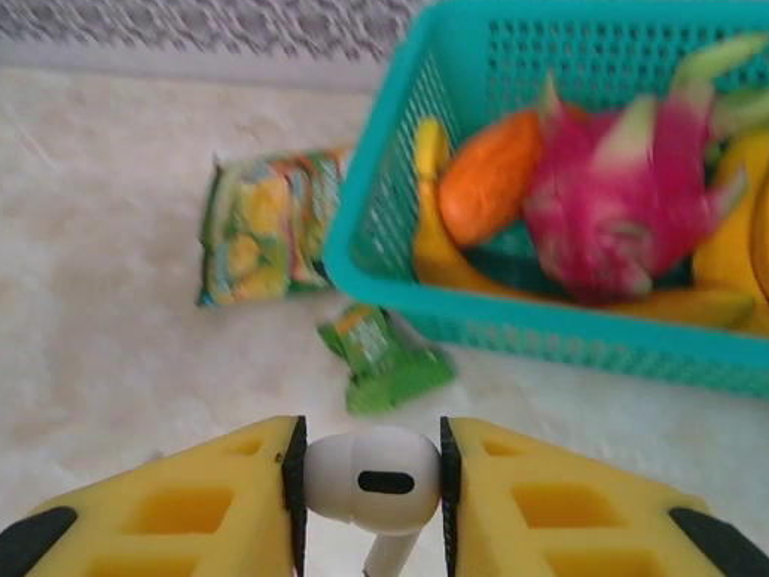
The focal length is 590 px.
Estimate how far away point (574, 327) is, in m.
0.250
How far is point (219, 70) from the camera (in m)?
0.576
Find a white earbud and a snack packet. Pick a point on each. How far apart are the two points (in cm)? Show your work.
White earbud: at (374, 479), depth ≈ 8.3 cm
Snack packet: at (271, 204), depth ≈ 42.7 cm
Offset in the image plane ≈ 9.0 cm
Depth offset = 42.7 - 8.3 = 34.4 cm
Total distance = √(offset in the image plane² + depth offset²) = √(9.0² + 34.4²) = 35.6 cm
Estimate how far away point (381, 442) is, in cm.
8.7
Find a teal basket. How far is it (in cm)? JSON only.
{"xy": [472, 63], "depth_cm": 44.1}
